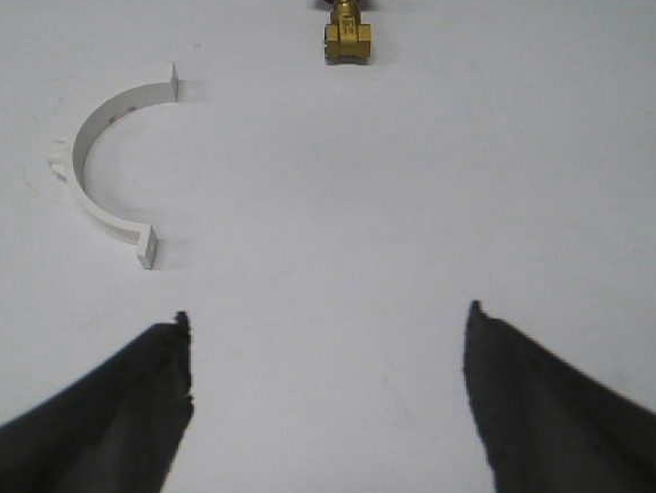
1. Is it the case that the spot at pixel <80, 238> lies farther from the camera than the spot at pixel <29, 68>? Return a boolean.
false
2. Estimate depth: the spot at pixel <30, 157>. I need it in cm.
37.8 cm
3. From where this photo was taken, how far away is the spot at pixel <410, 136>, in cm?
40.7 cm
